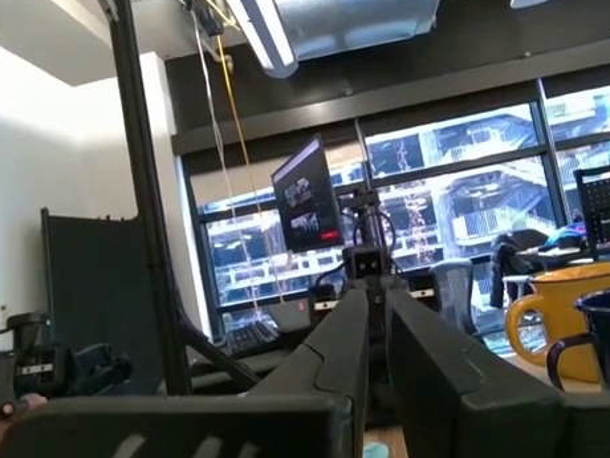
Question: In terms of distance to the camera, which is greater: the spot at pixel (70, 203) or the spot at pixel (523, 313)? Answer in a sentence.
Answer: The spot at pixel (70, 203) is further away.

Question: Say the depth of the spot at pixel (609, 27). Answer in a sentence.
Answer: Its depth is about 3.6 m.

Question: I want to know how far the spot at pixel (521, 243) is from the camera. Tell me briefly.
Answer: Roughly 3.3 m from the viewpoint.

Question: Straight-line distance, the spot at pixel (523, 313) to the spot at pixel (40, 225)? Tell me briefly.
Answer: Approximately 3.6 m.

